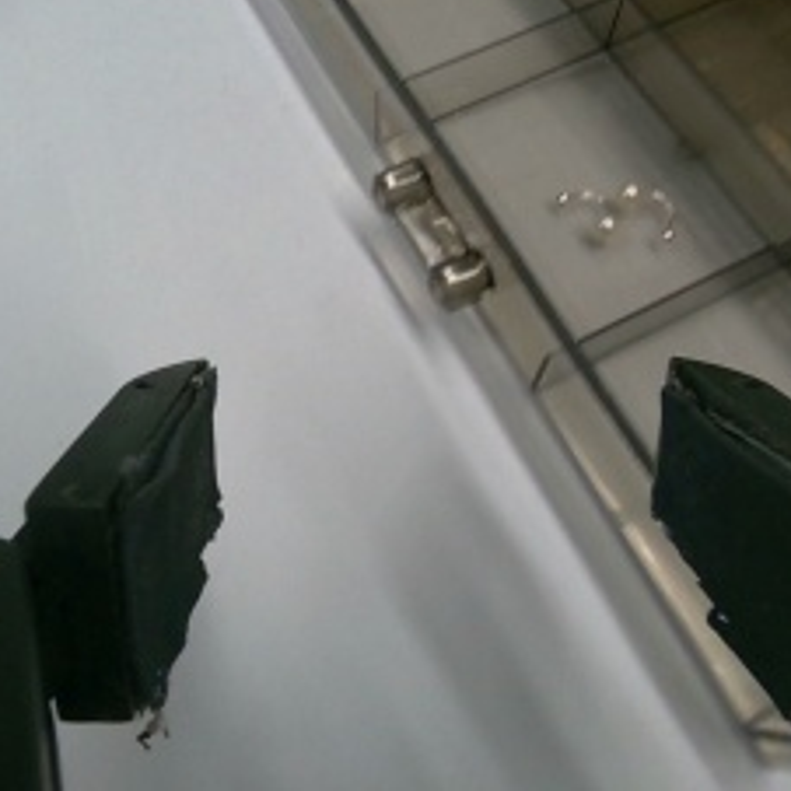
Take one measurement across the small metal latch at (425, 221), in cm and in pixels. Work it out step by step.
True span ≈ 3.4 cm
Edge pixels: (393, 168), (475, 303)
Span in pixels = sqrt((475 - 393)^2 + (303 - 168)^2) = 158 px
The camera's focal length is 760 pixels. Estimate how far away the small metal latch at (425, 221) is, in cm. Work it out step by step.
Depth = focal length * true span / span in pixels = 760 * 3.4 / 158 = 16.4 cm
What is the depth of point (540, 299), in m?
0.136
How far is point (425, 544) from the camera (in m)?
0.148
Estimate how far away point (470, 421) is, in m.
0.158
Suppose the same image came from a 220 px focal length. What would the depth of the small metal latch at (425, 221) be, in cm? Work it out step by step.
Depth = focal length * true span / span in pixels = 220 * 3.4 / 158 = 4.7 cm
